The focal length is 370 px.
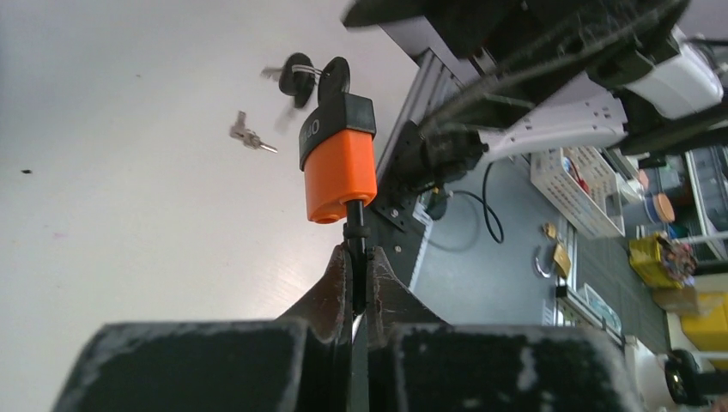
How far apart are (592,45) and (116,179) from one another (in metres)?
0.40

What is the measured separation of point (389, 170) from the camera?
1.903 ft

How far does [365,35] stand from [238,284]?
0.48 meters

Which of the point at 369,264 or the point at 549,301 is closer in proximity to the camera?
the point at 369,264

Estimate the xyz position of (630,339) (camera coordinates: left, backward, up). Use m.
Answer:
(-0.641, -0.884, -0.320)

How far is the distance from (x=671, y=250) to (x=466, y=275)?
387.1 centimetres

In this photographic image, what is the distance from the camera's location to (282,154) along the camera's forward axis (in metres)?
0.48

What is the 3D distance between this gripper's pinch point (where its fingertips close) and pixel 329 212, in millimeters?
21

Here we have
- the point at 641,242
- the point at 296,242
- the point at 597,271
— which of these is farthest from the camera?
the point at 641,242

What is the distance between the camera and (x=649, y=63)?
11.26 inches

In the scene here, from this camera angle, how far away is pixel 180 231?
381mm

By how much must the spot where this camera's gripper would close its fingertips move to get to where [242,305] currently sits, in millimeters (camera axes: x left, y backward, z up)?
(132, -248, -88)

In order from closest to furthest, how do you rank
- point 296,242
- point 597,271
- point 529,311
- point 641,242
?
point 296,242 → point 529,311 → point 597,271 → point 641,242

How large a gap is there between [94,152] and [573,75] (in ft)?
1.33

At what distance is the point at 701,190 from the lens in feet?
12.20

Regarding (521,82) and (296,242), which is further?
(296,242)

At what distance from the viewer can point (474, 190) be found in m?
0.72

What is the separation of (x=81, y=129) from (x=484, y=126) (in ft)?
1.22

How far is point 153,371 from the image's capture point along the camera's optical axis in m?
0.03

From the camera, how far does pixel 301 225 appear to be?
18.50 inches

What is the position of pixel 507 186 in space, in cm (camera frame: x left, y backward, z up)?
(-30.8, -80.0, 4.5)

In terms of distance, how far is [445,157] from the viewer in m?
0.49

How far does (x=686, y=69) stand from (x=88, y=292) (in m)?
0.60

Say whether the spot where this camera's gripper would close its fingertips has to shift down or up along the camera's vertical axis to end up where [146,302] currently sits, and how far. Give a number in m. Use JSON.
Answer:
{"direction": "down", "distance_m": 0.072}

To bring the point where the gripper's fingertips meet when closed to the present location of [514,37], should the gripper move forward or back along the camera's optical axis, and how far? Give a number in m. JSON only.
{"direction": "forward", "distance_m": 0.078}

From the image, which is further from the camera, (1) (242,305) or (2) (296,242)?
(2) (296,242)

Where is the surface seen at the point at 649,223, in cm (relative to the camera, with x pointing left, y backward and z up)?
(-276.3, -355.9, -15.7)
